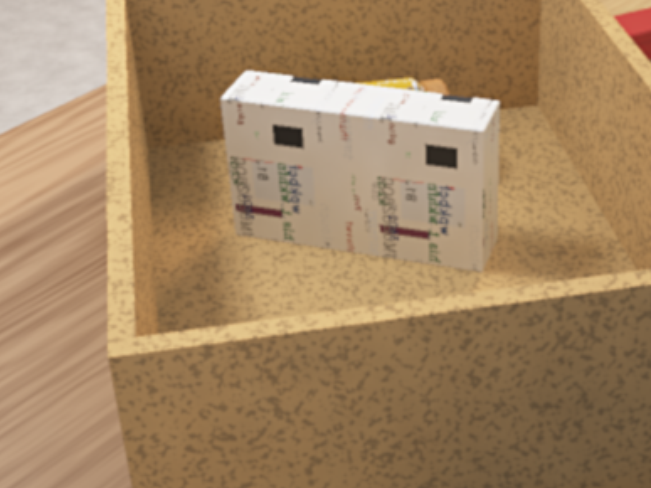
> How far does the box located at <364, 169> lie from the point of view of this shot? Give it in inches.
30.0 in
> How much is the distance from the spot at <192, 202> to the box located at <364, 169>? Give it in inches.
5.7 in
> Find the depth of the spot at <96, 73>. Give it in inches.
114.3 in
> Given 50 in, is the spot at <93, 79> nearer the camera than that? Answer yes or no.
no
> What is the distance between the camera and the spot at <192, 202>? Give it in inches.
33.8 in
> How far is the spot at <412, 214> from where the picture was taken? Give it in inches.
30.2 in
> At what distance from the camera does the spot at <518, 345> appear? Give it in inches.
22.0 in
